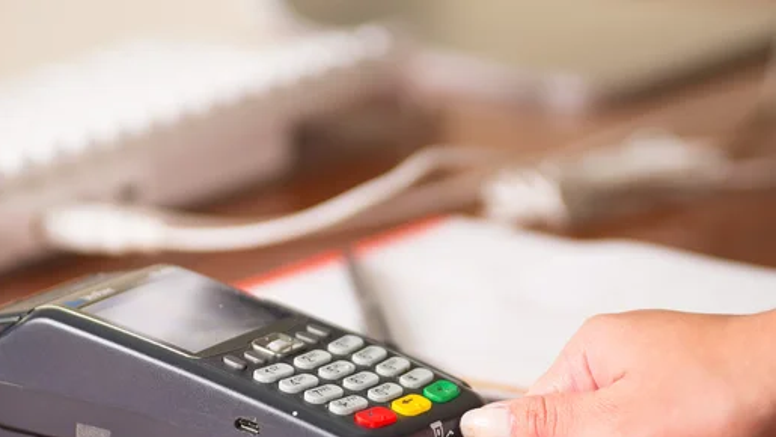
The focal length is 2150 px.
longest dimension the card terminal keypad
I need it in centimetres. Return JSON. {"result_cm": 7.2}
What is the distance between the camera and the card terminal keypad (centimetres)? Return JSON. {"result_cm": 68.2}
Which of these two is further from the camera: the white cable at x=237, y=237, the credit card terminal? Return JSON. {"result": "white cable"}
